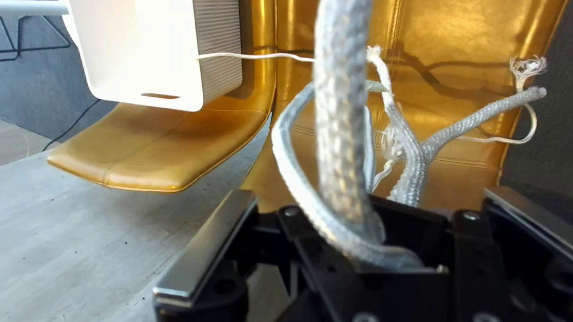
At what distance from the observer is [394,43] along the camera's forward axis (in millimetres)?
581

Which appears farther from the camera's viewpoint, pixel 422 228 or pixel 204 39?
pixel 204 39

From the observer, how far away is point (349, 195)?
12.1cm

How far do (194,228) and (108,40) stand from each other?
0.442 m

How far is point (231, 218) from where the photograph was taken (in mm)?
122

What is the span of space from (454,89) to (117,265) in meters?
0.683

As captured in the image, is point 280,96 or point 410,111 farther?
point 280,96

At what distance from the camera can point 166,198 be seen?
83.1 cm

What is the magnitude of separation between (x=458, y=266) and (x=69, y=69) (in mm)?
2374

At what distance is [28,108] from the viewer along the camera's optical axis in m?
2.282

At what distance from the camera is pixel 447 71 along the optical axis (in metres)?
0.562

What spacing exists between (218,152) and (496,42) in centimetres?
48.1

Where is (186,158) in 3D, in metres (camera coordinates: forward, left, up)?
(0.595, 0.176, 0.004)

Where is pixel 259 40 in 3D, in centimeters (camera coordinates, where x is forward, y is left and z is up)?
(66.8, 5.3, 23.9)

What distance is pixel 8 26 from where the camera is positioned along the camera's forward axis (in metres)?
2.070

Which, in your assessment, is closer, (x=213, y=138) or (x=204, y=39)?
(x=204, y=39)

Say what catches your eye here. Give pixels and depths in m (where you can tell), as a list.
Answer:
- basket [137, 56]: 0.784 m
- thick rope [342, 110]

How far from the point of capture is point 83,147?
26.65 inches
